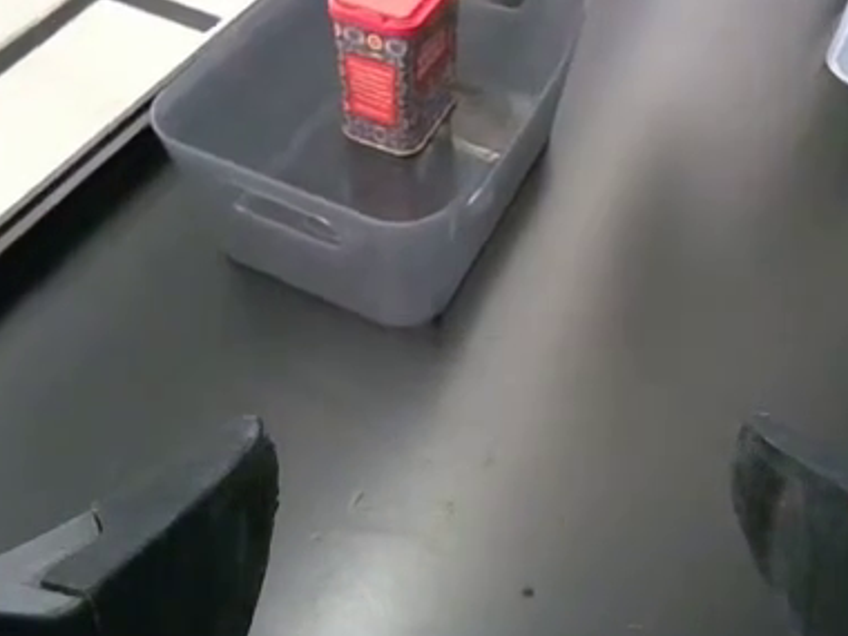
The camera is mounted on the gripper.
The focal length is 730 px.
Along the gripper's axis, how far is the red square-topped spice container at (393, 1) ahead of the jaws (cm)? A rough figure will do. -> 27cm
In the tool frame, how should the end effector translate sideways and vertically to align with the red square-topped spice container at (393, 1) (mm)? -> 32mm to the left; 85mm up
